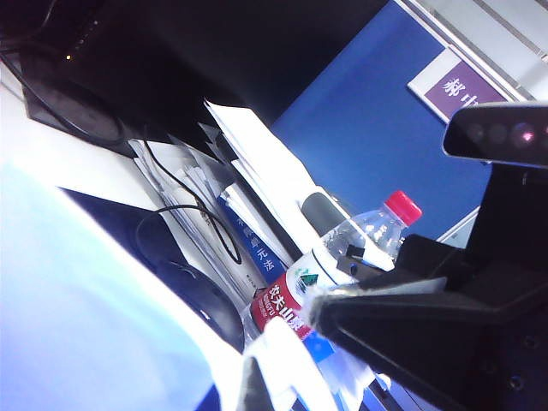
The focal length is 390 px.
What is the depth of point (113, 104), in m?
0.513
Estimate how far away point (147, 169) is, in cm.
51.0
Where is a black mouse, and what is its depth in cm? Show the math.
Position in the image: (187, 282)
Endpoints: (167, 261), (243, 334)
Size in the image = sqrt((243 - 167)**2 + (334 - 261)**2) = 105 px
Real size ~ 10.1 cm
Depth = focal length * real size / size in the image = 390 * 10.1 / 105 = 37.5 cm
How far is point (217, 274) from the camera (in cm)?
46.6
